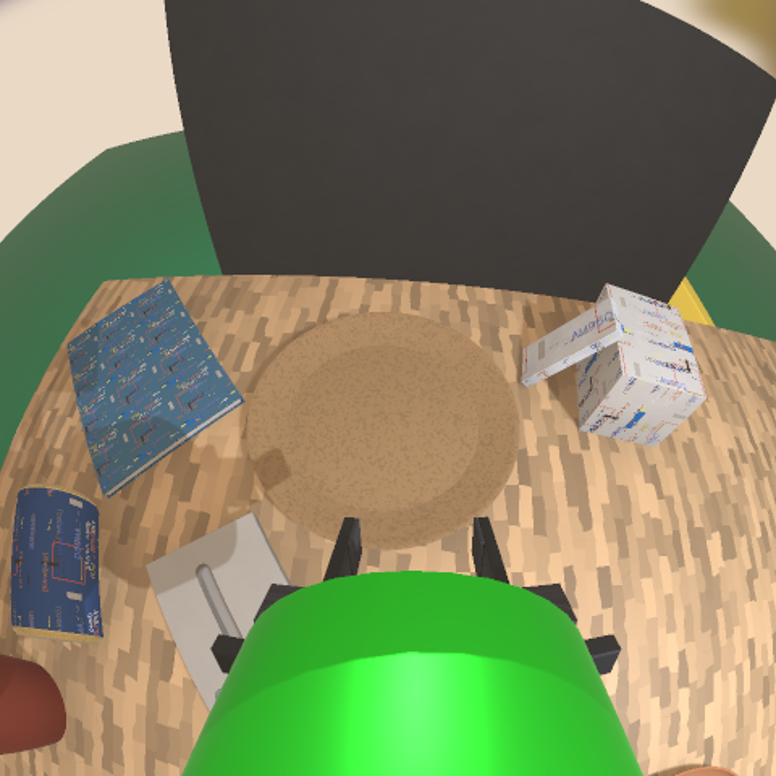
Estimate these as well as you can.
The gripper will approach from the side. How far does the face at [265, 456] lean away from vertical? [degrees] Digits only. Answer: 65
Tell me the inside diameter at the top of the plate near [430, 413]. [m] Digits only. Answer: 0.213
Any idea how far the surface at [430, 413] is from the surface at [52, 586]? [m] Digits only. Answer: 0.319
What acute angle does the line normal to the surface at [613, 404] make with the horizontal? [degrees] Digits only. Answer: 0
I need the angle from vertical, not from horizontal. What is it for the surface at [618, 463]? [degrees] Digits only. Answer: 90
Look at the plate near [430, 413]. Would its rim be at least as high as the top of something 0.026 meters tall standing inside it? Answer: no
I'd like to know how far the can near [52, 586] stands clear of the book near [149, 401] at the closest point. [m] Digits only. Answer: 0.015
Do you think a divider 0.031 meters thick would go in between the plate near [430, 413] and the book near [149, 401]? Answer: no
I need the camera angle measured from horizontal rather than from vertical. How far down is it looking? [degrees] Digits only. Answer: 55
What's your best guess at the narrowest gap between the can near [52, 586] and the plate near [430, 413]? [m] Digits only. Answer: 0.139
